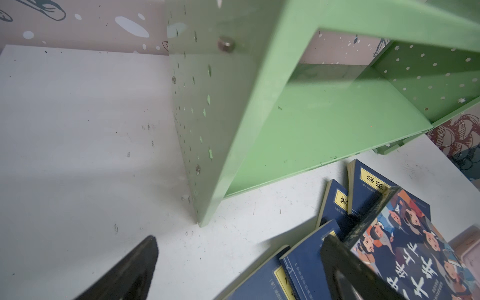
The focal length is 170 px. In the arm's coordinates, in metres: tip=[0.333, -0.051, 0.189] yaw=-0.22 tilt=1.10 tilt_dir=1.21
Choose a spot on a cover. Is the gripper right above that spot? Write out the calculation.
Cover: pixel (300, 260)
Where the gripper would land: (203, 263)
Gap right in the picture: about 0.134 m
Gap up in the picture: about 0.001 m
Picture right, in the arm's axes = (cos(yaw), sin(yaw)) = (cos(-0.22), sin(-0.22)) = (0.976, -0.218)
Picture up, in the arm's axes = (-sin(yaw), cos(yaw)) = (0.218, 0.976)
Move = gap right * picture right + gap up * picture up = 0.134 * (0.976, -0.218) + 0.001 * (0.218, 0.976) = (0.131, -0.028) m
Target = tip + move = (0.333, -0.051) + (0.131, -0.028) = (0.464, -0.079) m
Length of the move = sqrt(0.131^2 + (-0.028)^2) = 0.134 m
Lined up (within 0.02 m)? 0.134 >= 0.02, so no
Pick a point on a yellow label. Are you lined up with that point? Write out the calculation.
Yellow label: pixel (367, 177)
Where the gripper would land: (203, 263)
Gap right in the picture: about 0.336 m
Gap up in the picture: about 0.146 m
Picture right, in the arm's axes = (cos(yaw), sin(yaw)) = (cos(-0.22), sin(-0.22)) = (0.976, -0.218)
Picture up, in the arm's axes = (-sin(yaw), cos(yaw)) = (0.218, 0.976)
Move = gap right * picture right + gap up * picture up = 0.336 * (0.976, -0.218) + 0.146 * (0.218, 0.976) = (0.360, 0.069) m
Target = tip + move = (0.333, -0.051) + (0.360, 0.069) = (0.693, 0.018) m
Length of the move = sqrt(0.360^2 + 0.069^2) = 0.367 m
Lined up (within 0.02 m)? 0.367 >= 0.02, so no
